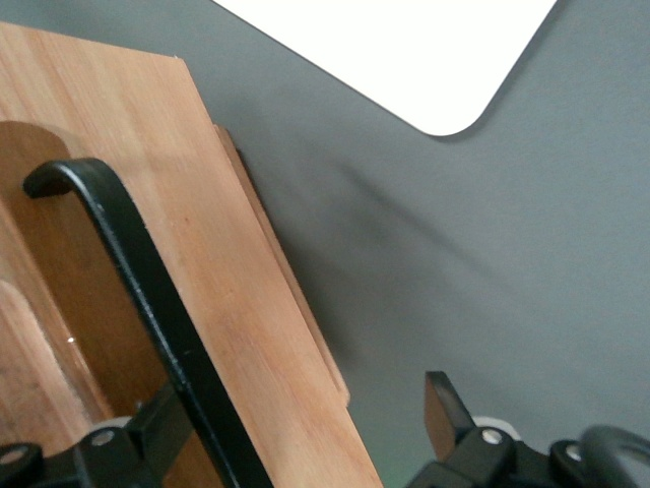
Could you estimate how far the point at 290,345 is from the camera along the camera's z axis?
21.8 cm

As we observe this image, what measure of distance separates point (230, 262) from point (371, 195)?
201mm

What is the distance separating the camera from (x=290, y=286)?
0.418 m

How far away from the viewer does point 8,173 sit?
0.423 feet

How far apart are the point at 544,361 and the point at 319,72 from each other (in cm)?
32.9

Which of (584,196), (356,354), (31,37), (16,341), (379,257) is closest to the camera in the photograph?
(16,341)

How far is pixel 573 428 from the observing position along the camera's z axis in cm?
34.9

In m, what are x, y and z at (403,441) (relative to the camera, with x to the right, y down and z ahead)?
(0.083, 0.222, 0.437)

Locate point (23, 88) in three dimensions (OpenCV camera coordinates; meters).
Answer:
(-0.111, -0.056, 0.141)

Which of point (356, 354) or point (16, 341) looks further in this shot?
point (356, 354)

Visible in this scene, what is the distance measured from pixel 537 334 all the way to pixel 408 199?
0.536ft

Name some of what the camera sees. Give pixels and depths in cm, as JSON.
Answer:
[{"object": "handle", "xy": [132, 276], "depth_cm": 11.4}]

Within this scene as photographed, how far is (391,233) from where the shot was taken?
1.221 feet

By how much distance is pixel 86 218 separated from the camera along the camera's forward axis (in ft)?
0.478

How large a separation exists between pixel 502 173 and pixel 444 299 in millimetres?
125

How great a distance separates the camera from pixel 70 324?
0.429 feet

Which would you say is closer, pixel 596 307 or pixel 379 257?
pixel 596 307

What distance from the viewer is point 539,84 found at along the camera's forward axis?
11.37 inches
